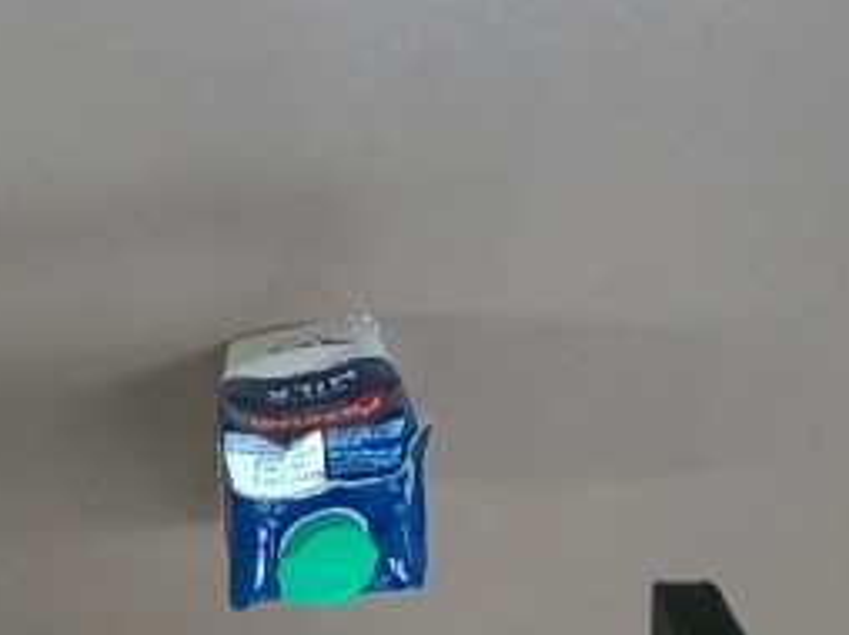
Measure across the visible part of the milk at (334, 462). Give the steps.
True size ~ 7.1 cm
Edge pixels: (218, 467), (425, 459)
Apparent size = sqrt((425 - 218)**2 + (467 - 459)**2) = 207 px
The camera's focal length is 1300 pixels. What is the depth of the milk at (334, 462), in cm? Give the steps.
Distance = focal length * true size / apparent size = 1300 * 7.1 / 207 = 44.6 cm
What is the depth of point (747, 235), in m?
0.640
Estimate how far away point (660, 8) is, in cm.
62.9
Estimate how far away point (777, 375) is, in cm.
64.7
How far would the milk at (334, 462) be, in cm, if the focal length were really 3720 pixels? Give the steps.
Distance = focal length * true size / apparent size = 3720 * 7.1 / 207 = 127.6 cm
